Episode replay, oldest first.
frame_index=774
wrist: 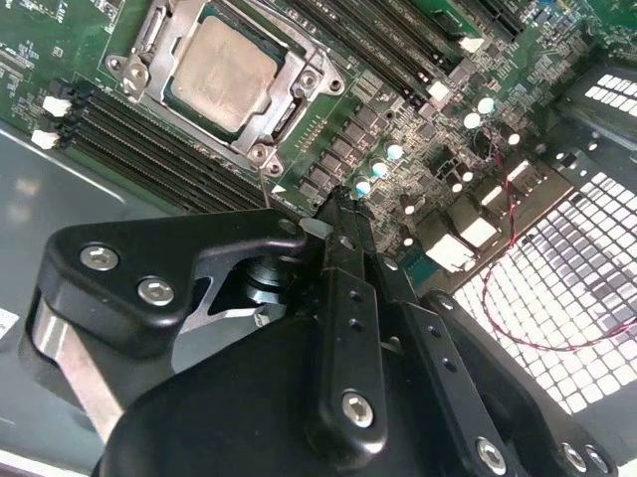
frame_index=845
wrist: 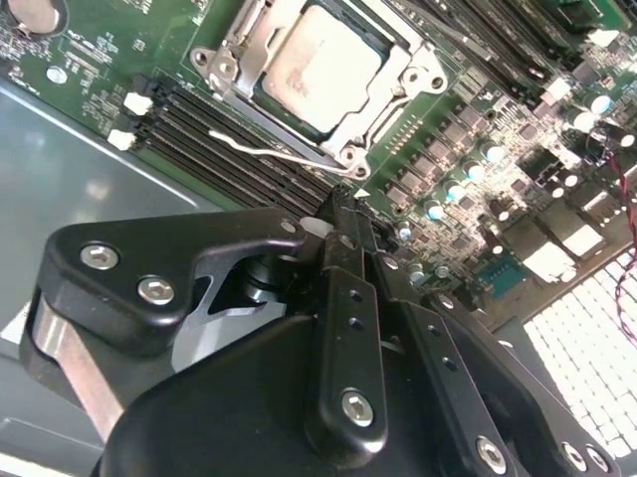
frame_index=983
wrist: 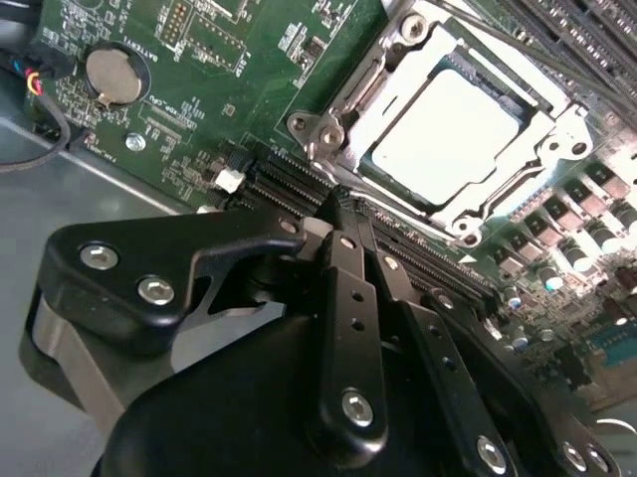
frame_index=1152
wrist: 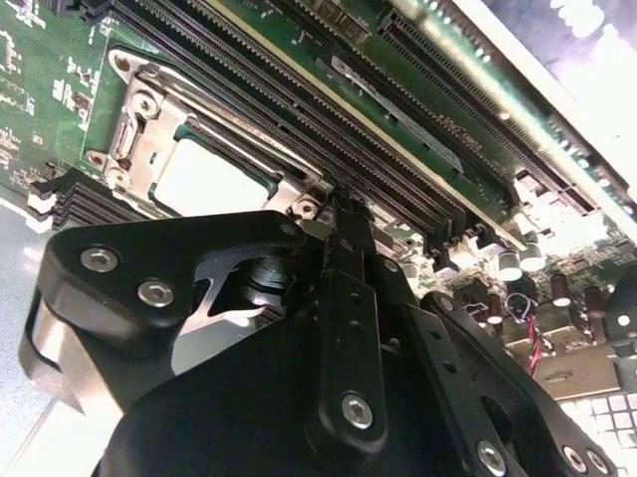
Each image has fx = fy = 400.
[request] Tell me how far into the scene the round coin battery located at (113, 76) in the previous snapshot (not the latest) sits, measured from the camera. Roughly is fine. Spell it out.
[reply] one hundred forty-three millimetres
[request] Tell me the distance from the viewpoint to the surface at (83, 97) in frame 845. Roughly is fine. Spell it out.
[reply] one hundred eighty-nine millimetres
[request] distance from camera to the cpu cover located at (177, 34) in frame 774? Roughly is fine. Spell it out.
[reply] one hundred eighty millimetres
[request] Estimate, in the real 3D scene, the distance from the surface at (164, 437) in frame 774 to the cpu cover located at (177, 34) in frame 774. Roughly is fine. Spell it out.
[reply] one hundred eighty-one millimetres
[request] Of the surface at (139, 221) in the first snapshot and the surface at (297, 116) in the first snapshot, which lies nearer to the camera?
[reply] the surface at (139, 221) in the first snapshot
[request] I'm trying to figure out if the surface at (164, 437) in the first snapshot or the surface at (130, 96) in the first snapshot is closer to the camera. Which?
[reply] the surface at (164, 437) in the first snapshot
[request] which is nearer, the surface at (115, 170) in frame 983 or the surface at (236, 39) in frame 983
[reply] the surface at (236, 39) in frame 983
